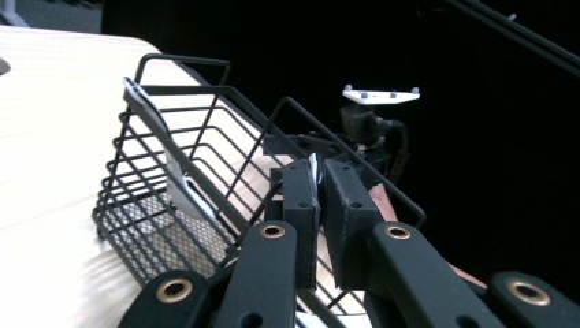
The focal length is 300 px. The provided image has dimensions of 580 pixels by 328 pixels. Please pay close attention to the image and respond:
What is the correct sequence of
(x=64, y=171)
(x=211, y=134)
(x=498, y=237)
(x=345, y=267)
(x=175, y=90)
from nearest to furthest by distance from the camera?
(x=345, y=267) < (x=175, y=90) < (x=64, y=171) < (x=211, y=134) < (x=498, y=237)

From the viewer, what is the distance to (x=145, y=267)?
21.1 centimetres

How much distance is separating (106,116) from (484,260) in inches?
53.15

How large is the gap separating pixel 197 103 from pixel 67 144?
19.0cm

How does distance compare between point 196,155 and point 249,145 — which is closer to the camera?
point 196,155

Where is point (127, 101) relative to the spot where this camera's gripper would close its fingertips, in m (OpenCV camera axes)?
(-0.088, -0.038, 0.029)

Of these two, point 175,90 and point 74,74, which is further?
point 74,74

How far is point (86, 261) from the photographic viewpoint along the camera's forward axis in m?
0.201

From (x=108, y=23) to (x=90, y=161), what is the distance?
4.305 feet

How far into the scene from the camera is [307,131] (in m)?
1.323

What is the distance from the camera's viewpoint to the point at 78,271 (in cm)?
19.5

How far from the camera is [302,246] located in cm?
8.0

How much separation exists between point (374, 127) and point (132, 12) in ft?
4.599

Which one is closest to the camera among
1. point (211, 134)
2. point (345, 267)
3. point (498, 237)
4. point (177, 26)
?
point (345, 267)

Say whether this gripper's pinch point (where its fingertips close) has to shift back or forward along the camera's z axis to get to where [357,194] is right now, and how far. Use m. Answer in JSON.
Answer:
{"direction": "back", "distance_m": 0.030}

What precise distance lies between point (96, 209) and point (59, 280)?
0.048 meters

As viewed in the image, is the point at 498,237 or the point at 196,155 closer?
the point at 196,155

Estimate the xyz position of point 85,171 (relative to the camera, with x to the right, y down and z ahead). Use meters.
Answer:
(-0.177, 0.006, 0.256)

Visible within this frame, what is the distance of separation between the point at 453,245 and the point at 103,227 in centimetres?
130.4

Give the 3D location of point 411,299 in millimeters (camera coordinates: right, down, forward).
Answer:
(21, 24, 52)

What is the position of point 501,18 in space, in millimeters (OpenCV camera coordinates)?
(621, -429, 865)

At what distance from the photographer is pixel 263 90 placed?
4.448 ft

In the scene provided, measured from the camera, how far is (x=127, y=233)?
0.666ft

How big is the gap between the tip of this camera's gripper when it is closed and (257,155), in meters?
0.294

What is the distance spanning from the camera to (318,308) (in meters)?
0.091

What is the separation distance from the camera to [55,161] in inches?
9.78

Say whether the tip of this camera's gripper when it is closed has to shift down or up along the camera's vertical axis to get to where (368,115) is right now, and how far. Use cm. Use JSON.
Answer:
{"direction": "up", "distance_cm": 5.5}
